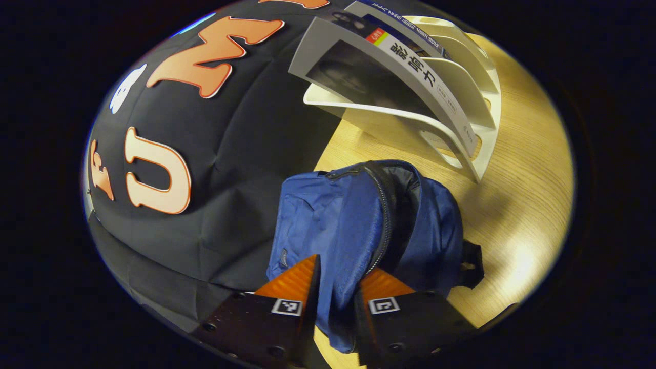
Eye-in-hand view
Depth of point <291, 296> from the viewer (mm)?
roughly 71 mm

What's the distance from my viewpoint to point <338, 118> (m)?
roughly 0.520 m

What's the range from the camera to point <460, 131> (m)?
roughly 0.120 m

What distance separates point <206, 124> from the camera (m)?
roughly 0.327 m

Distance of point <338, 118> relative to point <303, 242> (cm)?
roughly 45.7 cm

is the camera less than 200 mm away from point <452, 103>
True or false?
true

